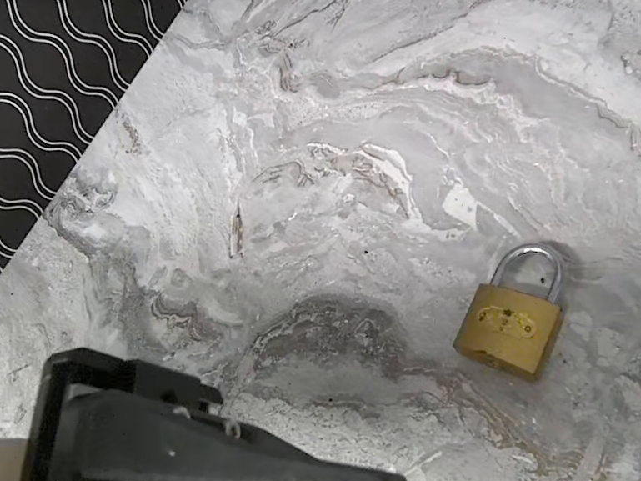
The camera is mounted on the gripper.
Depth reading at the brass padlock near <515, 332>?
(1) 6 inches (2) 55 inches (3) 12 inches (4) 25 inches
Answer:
3
